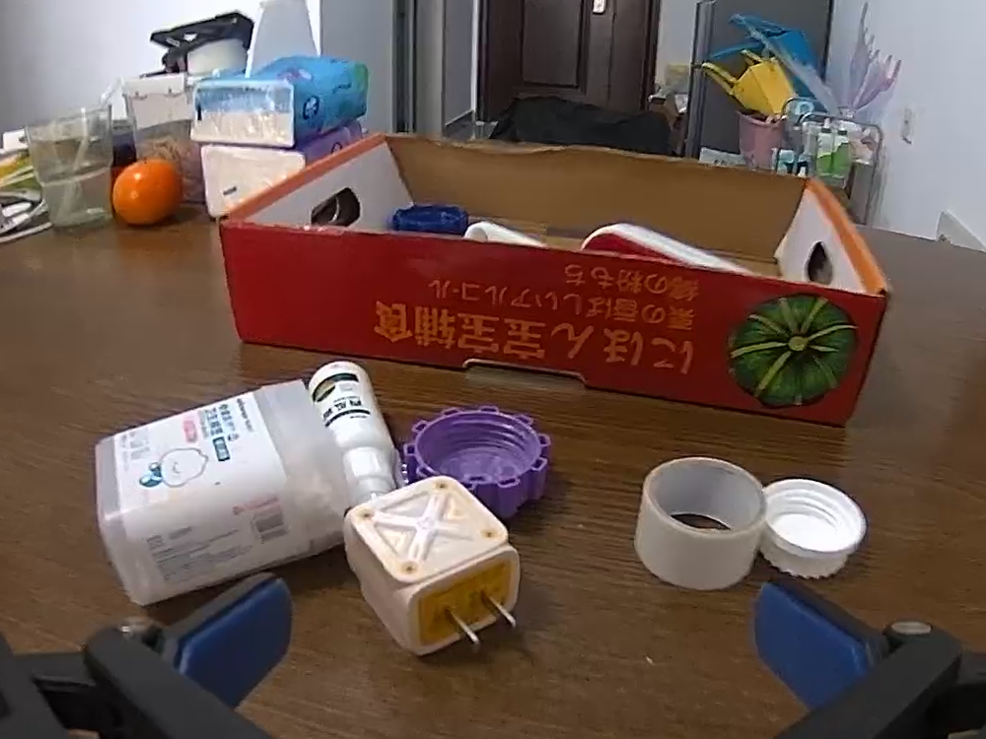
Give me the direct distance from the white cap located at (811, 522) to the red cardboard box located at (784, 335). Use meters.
It comes to 0.099 meters.
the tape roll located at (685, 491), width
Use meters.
The tape roll located at (685, 491): about 0.042 meters.
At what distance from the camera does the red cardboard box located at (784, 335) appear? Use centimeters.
About 31.6 centimeters from the camera.
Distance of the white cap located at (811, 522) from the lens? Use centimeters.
Maybe 25.2 centimeters.
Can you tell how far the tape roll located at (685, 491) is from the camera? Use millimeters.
The depth is 265 millimeters.
